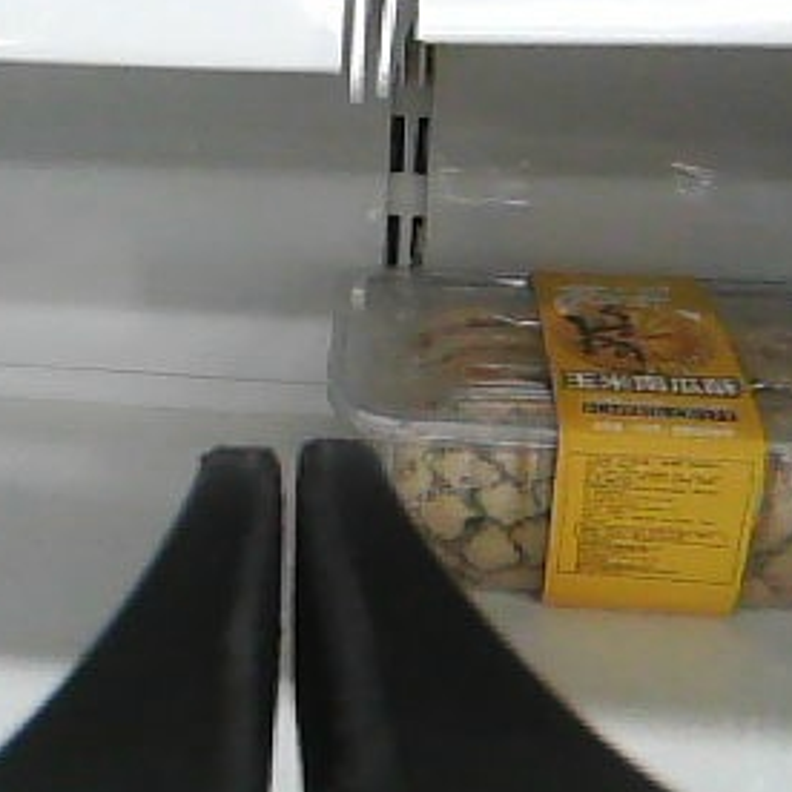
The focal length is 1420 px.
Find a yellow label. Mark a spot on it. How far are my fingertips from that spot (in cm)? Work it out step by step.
Where the fingertips would meet: at (284, 546), depth: about 12.0 cm
Yellow label: at (661, 457), depth: about 51.4 cm
Forward = object depth - fingertip depth = 51.4 - 12.0 = 39.4 cm
Right of the fingertips: about 13.6 cm
Down from the fingertips: about 6.6 cm
Total distance = sqrt(forward^2 + right^2 + down^2) = sqrt(39.4^2 + 13.6^2 + 6.6^2) = 42.2 cm
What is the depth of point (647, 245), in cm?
66.1
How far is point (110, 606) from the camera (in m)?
0.566
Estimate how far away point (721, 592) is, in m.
0.544
